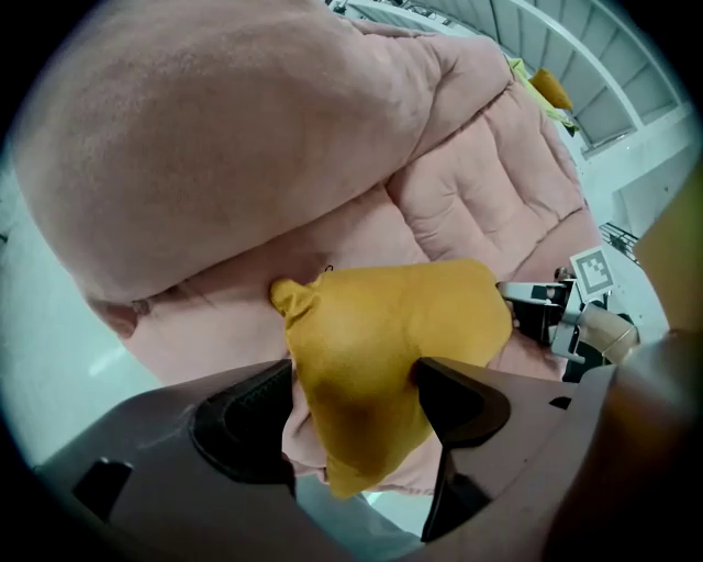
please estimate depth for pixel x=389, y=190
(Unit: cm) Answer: 27.1 centimeters
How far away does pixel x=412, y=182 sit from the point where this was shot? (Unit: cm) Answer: 26.4 centimeters
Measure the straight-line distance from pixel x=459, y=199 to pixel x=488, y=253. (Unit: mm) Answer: 136 millimeters
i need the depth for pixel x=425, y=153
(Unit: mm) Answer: 252 millimeters
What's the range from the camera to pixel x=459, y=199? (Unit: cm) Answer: 30.0 centimeters
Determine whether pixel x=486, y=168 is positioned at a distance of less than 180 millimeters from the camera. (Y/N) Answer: N
